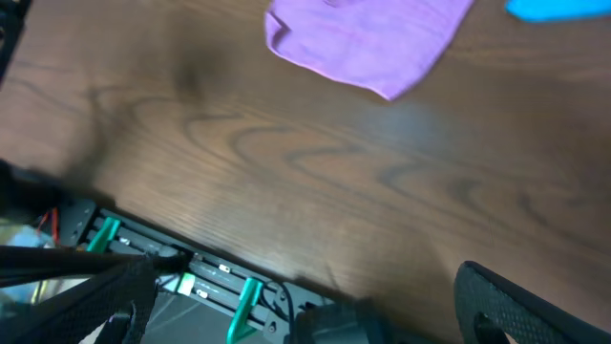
Compare the depth of point (86, 167) and point (495, 287); which is closer to the camera?

Point (495, 287)

Point (82, 79) vs point (503, 32): is the first one farther from the camera?

Yes

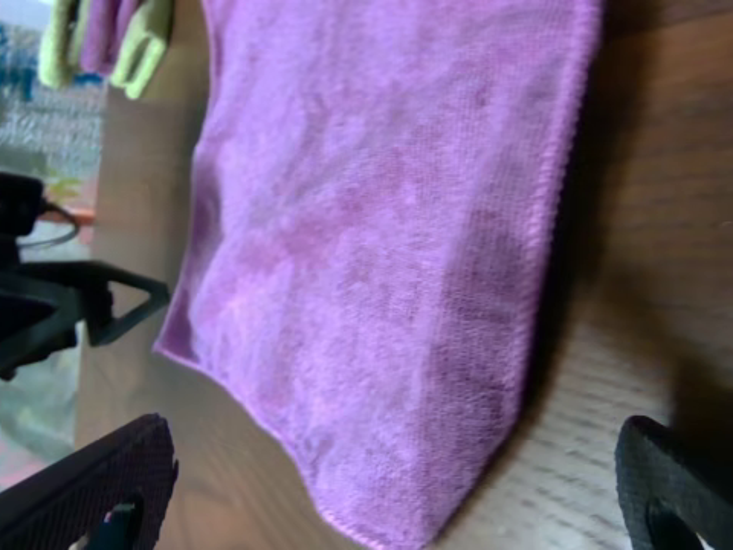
Compare the depth of point (101, 97) and point (729, 22); which is closer to the camera?

Point (729, 22)

Point (710, 394) vs point (297, 355): is the first one farther from the camera?

No

